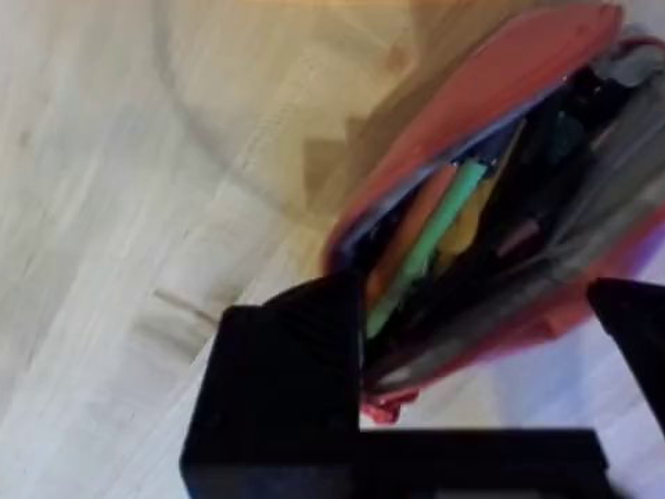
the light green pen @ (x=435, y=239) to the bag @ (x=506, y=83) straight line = 3.4 in
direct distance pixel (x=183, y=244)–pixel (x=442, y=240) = 6.2 in
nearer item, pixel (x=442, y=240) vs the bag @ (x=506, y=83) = the bag @ (x=506, y=83)
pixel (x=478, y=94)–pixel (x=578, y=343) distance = 8.0 in
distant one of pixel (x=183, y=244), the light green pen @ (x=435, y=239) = pixel (x=183, y=244)
